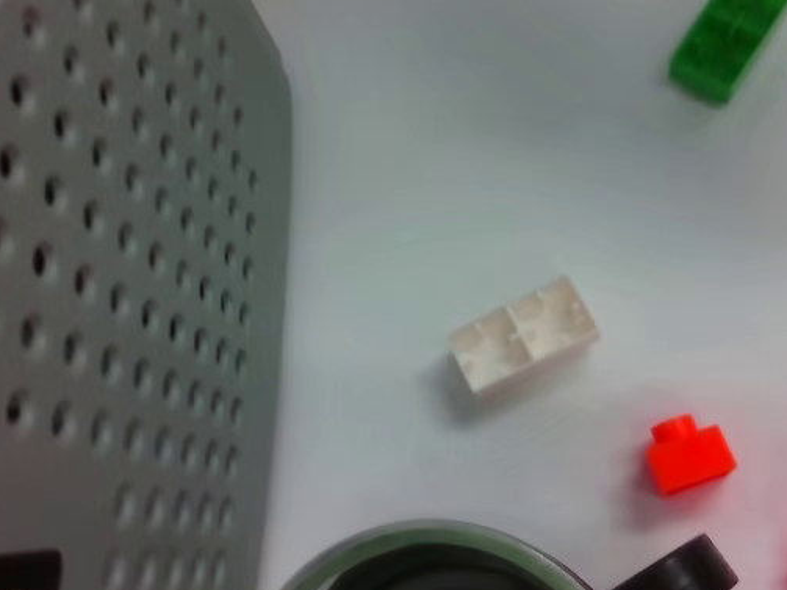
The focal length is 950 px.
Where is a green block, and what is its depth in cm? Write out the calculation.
Location: (729, 33)
Opposite edges: (704, 8), (762, 45)
Apparent span = √((762 − 704)² + (45 − 8)²) = 69 px
Real span ≈ 1.6 cm
Distance = focal length × real span ÷ apparent span = 950 × 1.6 ÷ 69 = 22.0 cm
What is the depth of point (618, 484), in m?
0.212
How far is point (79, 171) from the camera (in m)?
0.140
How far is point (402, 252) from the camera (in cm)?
23.8
